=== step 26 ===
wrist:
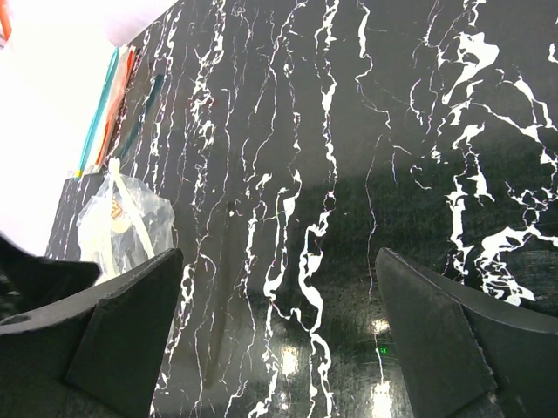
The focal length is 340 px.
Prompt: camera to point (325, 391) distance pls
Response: 25.0 centimeters

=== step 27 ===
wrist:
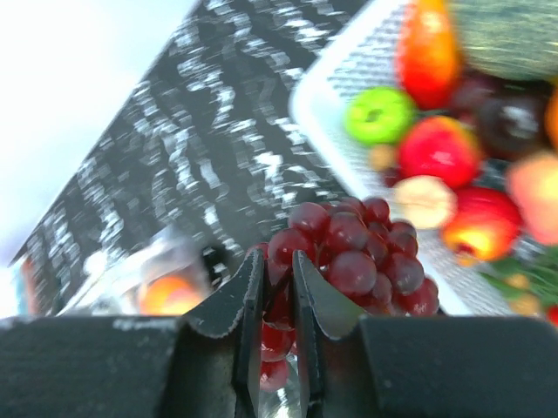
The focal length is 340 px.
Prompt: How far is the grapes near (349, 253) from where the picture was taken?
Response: 15.1 centimeters

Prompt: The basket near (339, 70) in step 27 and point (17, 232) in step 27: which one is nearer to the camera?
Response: The basket near (339, 70) in step 27

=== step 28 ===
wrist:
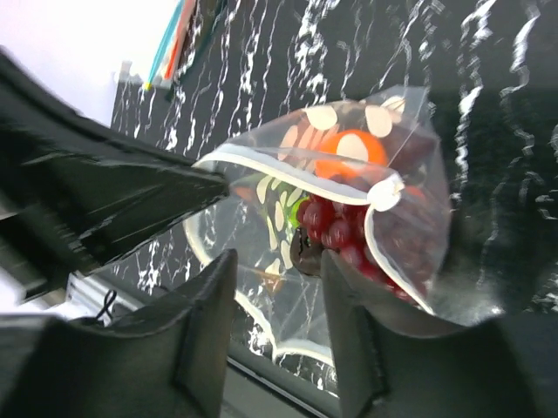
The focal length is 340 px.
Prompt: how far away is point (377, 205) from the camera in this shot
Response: 18.6 centimeters

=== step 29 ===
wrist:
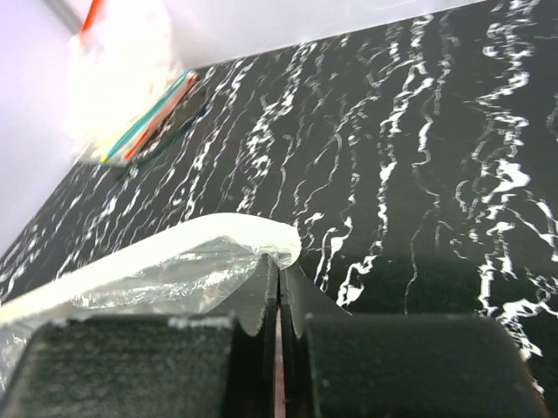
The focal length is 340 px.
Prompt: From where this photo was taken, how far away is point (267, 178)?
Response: 48.5 centimeters

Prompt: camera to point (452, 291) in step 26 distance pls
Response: 9.4 centimeters

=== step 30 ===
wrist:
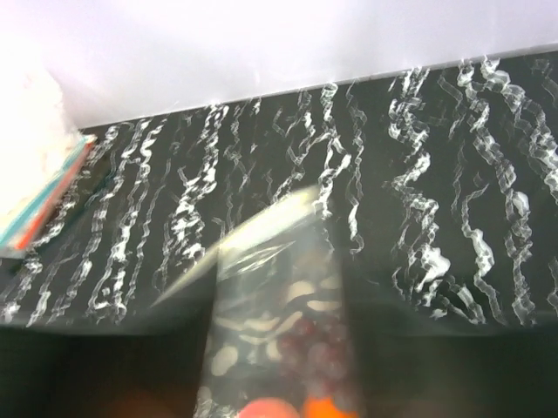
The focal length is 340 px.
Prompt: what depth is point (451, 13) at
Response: 49.5 centimeters

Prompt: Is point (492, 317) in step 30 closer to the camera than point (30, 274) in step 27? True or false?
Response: True

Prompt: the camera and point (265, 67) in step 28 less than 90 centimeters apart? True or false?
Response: True

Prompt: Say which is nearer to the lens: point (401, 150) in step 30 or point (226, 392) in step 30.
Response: Point (226, 392) in step 30

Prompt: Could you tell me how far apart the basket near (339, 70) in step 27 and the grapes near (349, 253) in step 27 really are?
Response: 24.5 centimeters

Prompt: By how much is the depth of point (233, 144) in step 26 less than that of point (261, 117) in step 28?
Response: 10.5 centimeters

